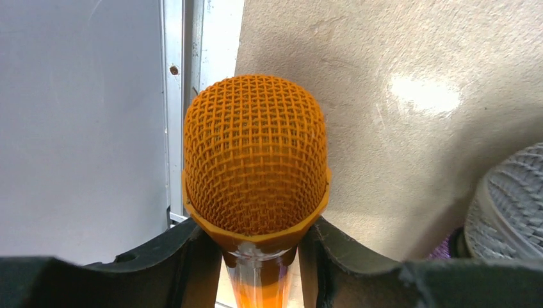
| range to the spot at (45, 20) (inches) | 3.6 |
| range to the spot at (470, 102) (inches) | 3.8 |
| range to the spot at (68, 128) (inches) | 4.7 |
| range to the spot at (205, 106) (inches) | 3.4 |
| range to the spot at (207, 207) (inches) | 3.5 |
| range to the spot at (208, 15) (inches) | 4.7 |
